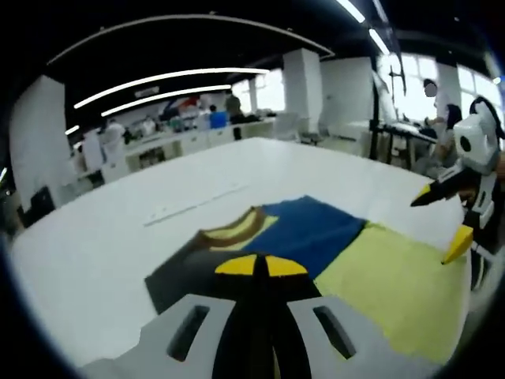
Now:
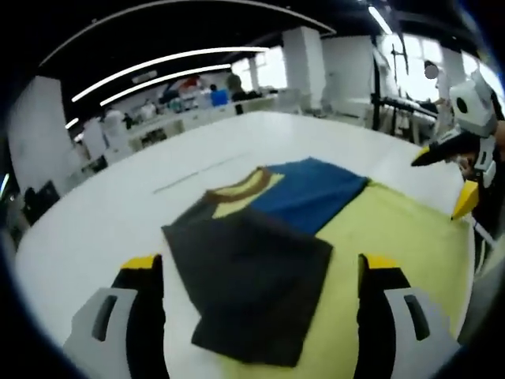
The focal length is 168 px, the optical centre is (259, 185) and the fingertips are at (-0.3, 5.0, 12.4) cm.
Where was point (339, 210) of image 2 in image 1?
[337, 255]
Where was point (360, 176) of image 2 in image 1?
[357, 218]
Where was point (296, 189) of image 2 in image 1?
[291, 233]
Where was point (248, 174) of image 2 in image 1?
[242, 215]
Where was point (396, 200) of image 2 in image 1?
[394, 243]
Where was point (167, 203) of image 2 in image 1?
[157, 240]
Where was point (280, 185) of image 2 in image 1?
[274, 229]
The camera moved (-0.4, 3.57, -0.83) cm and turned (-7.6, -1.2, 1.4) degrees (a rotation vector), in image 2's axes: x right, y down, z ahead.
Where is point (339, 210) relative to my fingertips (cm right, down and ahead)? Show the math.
Match in image 1: (337, 255)
Lens distortion: too large to triangulate
Estimated depth ≈ 21.5 cm
Right of the camera ≈ 11.3 cm
Down from the camera ≈ 3.5 cm
From the fingertips = (right, down, depth) − fingertips = (11.3, 3.5, 21.5) − (-0.3, 5.0, 12.4) = (11.6, -1.5, 9.1) cm
Between the fingers? no
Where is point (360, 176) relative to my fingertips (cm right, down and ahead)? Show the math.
Match in image 1: (357, 218)
Lens distortion: too large to triangulate
Estimated depth ≈ 26.5 cm
Right of the camera ≈ 18.4 cm
Down from the camera ≈ -1.6 cm
From the fingertips = (right, down, depth) − fingertips = (18.4, -1.6, 26.5) − (-0.3, 5.0, 12.4) = (18.7, -6.6, 14.1) cm
Between the fingers? no
